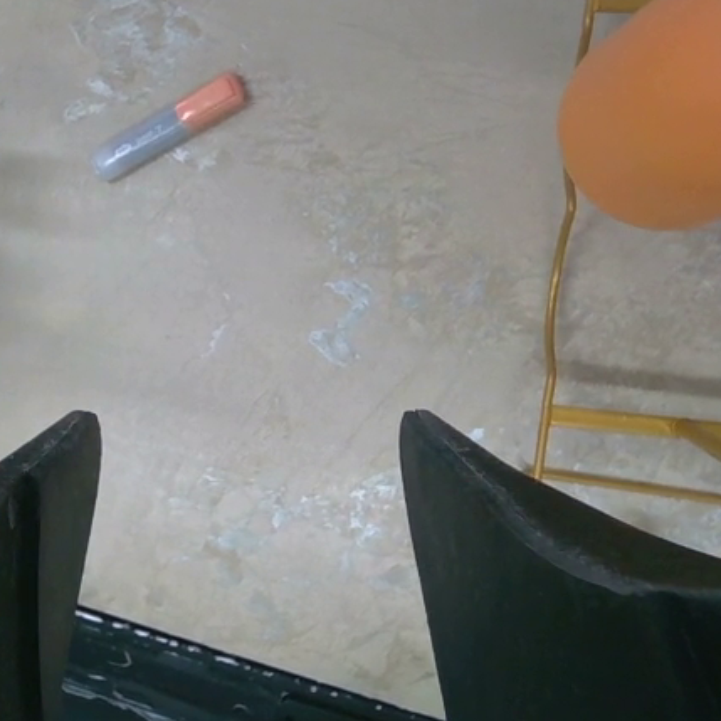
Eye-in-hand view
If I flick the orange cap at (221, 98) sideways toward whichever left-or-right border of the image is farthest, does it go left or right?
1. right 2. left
1. right
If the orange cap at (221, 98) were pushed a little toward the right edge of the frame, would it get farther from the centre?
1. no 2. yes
1. no
